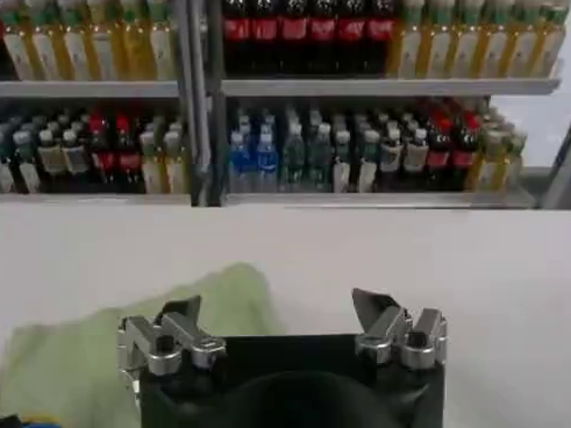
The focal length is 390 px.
Nearer to camera: the point at <298, 251>, or the point at <252, 169>? Answer: The point at <298, 251>.
Looking at this photo, would you say the point at <478, 166> is nearer to the camera than the point at <42, 21>? Answer: No.
How far does the point at <463, 59> lie from the point of view of this shot? Answer: 101.0 centimetres.
Give the depth of the point at <294, 99> relative to the camera. Answer: 124.2 centimetres.
What's the depth to the point at <257, 166>? Answer: 112.0 centimetres.
